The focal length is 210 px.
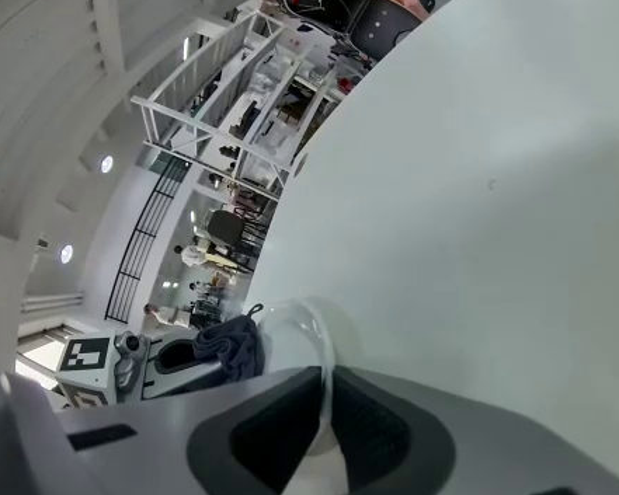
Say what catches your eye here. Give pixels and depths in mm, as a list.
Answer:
- cloth (235, 341): 202 mm

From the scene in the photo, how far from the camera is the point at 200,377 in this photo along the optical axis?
178 millimetres

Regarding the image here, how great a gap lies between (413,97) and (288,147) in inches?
71.53

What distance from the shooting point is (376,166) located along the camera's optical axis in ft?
0.626

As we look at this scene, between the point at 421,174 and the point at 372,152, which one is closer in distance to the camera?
the point at 421,174

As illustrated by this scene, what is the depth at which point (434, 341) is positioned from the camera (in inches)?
3.42

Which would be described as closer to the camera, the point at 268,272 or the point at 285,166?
the point at 268,272

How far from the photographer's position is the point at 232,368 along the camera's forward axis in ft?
0.617

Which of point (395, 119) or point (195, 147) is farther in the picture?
point (195, 147)

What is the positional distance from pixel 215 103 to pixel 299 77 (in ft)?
5.710

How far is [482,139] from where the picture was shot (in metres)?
0.099

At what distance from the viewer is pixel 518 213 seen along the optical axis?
0.235ft

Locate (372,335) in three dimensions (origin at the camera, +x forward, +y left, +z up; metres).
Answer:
(0.123, -0.039, -0.056)

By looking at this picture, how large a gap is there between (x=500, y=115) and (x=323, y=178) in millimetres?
230

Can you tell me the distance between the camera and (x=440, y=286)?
0.317 feet

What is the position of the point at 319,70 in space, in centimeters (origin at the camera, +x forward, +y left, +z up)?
(235.8, -9.1, 232.6)

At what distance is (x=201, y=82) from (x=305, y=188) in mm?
2753

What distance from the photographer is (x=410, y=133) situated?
0.530ft
